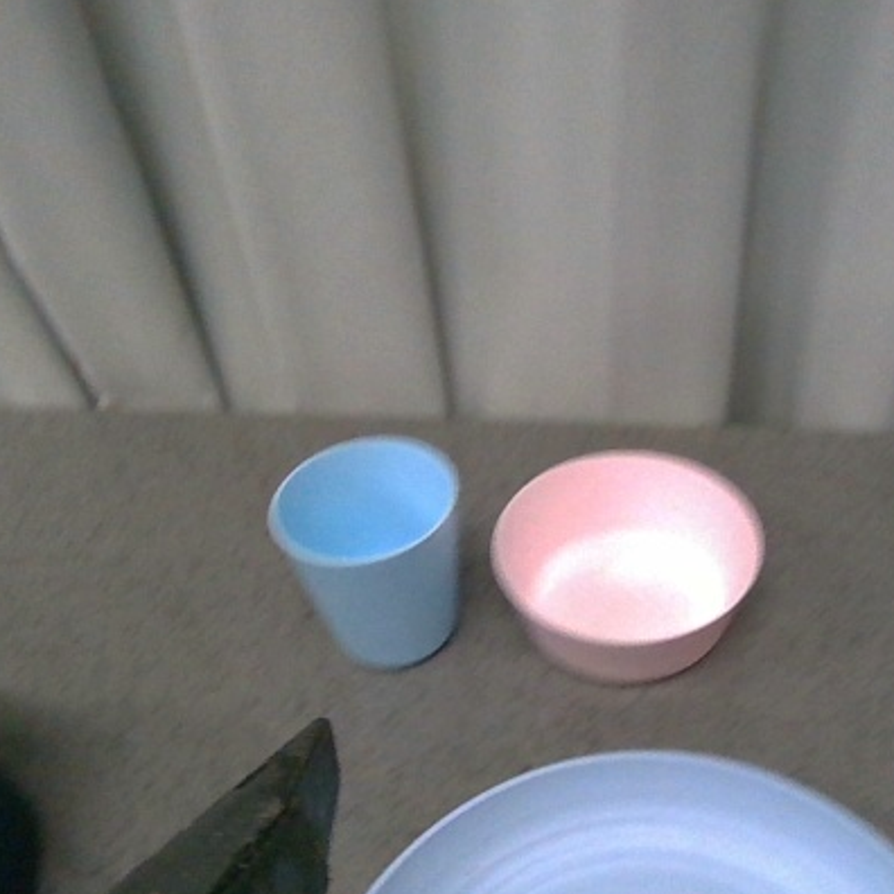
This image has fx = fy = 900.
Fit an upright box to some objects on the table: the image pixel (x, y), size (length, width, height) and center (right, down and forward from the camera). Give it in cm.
- blue cup: [369, 527], [8.0, 7.7, 8.6], [-2.8, 5.5, 41.1] cm
- pink bowl: [621, 567], [11.9, 11.8, 4.5], [8.4, 6.0, 41.5] cm

